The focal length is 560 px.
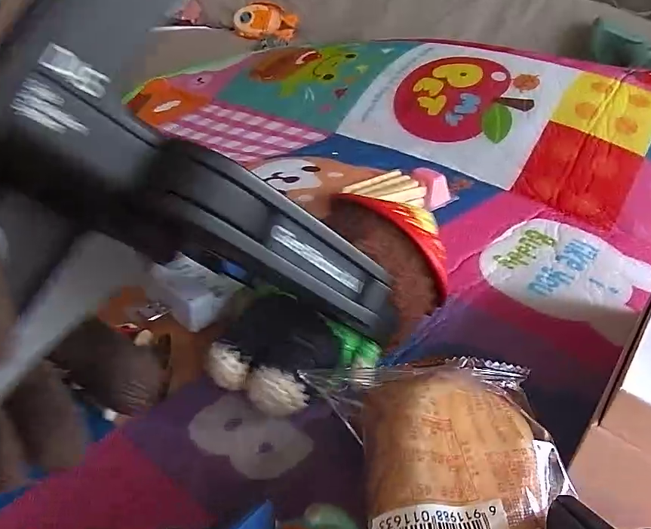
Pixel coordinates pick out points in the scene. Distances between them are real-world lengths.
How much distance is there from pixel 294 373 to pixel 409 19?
4.358ft

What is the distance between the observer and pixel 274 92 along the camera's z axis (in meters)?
0.65

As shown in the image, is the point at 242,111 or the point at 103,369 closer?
the point at 103,369

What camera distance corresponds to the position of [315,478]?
8.07 inches

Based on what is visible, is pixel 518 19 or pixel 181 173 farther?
pixel 518 19

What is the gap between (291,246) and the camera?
0.17 metres

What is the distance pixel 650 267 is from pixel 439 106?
271mm

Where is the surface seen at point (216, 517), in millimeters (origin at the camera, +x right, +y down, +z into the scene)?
(-42, 89, 186)

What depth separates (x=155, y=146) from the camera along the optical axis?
14.7cm

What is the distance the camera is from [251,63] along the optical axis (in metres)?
0.72

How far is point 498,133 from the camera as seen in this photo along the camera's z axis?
51.7 cm

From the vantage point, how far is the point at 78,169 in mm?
132

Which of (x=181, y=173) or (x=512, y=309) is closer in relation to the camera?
(x=181, y=173)

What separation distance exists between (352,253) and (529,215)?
12.10 inches

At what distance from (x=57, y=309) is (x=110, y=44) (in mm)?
73

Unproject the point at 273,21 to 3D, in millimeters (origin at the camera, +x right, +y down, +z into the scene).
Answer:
(-170, -720, 1550)

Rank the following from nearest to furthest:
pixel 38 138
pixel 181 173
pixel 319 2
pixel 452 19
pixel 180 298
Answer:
pixel 38 138 < pixel 181 173 < pixel 180 298 < pixel 452 19 < pixel 319 2

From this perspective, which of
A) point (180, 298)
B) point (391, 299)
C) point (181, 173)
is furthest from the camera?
point (180, 298)

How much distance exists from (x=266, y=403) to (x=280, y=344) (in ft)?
0.08

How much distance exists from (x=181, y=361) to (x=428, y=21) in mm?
1278

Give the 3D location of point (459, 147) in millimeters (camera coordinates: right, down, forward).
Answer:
(125, -116, 528)

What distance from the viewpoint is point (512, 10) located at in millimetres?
1159

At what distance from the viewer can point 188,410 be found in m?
0.23
